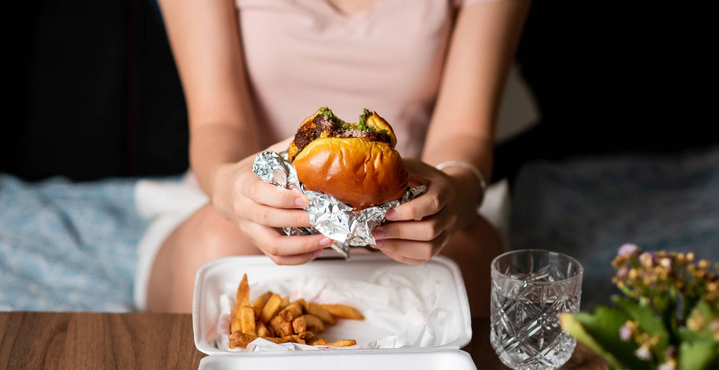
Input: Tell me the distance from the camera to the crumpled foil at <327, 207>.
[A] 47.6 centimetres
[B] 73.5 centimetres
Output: B
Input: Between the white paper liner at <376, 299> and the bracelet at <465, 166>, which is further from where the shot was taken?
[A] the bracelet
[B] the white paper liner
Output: A
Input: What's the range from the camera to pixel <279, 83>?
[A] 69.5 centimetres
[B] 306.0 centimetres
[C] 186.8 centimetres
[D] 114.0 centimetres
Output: D
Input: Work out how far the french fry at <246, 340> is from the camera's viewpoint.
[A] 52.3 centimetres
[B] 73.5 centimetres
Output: B
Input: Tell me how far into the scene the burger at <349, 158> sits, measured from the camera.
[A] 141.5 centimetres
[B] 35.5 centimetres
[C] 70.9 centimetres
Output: C
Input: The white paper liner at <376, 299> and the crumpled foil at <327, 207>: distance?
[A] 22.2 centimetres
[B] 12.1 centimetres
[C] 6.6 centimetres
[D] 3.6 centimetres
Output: B
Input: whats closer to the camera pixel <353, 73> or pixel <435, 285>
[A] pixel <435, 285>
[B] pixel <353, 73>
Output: A
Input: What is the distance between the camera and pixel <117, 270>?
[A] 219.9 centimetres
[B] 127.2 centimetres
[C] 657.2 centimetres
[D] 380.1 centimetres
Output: B
